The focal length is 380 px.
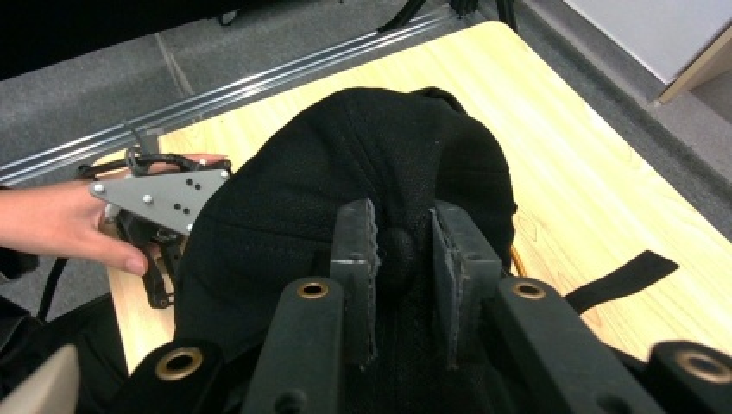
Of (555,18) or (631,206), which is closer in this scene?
(631,206)

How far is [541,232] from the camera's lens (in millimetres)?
404

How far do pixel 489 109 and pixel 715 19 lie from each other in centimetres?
107.6

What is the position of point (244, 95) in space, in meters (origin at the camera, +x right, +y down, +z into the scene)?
(-0.414, -0.380, 1.280)

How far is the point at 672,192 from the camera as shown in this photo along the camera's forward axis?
0.43 m

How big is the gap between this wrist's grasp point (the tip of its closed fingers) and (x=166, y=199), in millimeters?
219

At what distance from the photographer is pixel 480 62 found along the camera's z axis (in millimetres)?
526

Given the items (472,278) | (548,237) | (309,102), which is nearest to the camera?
(472,278)

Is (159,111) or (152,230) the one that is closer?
(152,230)

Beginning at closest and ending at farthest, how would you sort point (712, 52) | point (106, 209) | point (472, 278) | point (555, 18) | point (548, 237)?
point (472, 278) → point (106, 209) → point (548, 237) → point (712, 52) → point (555, 18)

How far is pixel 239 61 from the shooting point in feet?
4.52

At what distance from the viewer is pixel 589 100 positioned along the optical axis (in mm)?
1294

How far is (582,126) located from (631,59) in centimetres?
111.4

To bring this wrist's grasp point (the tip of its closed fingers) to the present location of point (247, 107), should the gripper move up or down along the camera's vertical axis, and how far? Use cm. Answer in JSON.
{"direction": "up", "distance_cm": 13.3}

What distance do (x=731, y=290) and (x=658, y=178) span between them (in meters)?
0.14

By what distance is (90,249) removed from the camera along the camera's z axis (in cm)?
29.3

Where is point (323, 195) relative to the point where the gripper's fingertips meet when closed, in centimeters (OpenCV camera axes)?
(-2.2, -1.0, 0.9)

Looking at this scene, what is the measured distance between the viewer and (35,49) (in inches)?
41.86

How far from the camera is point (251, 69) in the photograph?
1358 mm

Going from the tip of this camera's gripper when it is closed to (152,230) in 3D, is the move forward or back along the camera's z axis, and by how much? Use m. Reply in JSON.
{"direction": "forward", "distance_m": 0.193}

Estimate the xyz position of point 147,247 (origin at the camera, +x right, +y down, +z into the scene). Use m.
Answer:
(-0.178, 0.034, 0.306)

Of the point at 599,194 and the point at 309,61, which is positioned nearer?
the point at 599,194

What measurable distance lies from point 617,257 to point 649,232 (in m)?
0.06

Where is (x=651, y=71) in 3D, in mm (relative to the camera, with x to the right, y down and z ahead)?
(961, -454, 1250)

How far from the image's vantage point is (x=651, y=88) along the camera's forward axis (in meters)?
1.27

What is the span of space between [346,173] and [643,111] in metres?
1.52

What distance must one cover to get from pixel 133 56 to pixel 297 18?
0.63m
